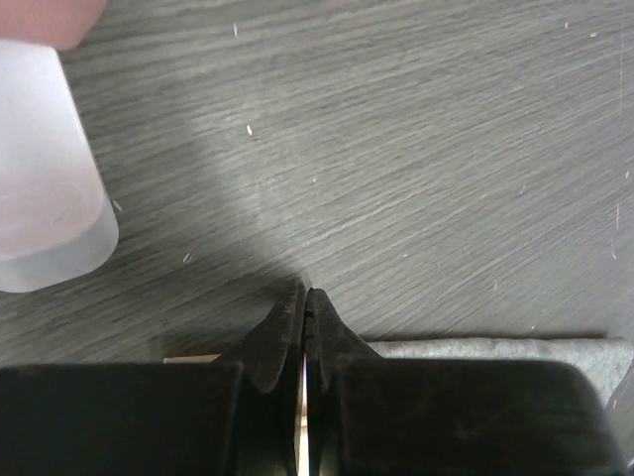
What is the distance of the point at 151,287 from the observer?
0.125 meters

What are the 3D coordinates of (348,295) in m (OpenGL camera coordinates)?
(0.012, -0.022, -0.165)

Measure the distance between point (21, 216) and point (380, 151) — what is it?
0.111m

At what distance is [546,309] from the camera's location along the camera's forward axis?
0.242 metres

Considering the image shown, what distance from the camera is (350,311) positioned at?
167mm

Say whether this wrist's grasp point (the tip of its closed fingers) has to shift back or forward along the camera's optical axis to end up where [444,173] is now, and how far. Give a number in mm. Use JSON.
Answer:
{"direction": "forward", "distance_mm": 23}

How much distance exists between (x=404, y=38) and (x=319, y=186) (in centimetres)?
5.8

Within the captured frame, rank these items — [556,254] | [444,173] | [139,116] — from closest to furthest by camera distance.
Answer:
[139,116] < [444,173] < [556,254]

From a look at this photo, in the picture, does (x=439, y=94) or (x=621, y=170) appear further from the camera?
(x=621, y=170)

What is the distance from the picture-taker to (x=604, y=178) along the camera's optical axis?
0.234m

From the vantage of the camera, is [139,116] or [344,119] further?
[344,119]

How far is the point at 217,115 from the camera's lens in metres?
0.121

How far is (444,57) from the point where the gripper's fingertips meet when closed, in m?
0.099

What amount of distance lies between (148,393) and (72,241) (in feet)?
0.214

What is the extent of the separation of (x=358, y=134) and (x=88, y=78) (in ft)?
0.270

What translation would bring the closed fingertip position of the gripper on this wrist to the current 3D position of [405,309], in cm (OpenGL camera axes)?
(4.3, -1.2, -3.4)

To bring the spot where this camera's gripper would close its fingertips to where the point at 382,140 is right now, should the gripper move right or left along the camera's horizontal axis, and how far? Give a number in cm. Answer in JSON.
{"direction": "right", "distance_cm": 2.8}

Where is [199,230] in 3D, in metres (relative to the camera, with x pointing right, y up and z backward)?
(-0.035, 0.002, -0.128)

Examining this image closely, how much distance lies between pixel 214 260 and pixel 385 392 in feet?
0.352

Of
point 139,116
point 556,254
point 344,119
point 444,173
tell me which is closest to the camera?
point 139,116

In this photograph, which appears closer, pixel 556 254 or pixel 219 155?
pixel 219 155

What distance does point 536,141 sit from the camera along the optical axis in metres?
0.195

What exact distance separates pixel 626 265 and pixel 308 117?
0.831 feet

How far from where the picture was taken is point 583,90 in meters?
0.203

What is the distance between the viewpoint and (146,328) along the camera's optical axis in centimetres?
12.8

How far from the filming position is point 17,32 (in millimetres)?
75

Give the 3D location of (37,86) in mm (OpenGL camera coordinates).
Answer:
(-55, 30, -82)
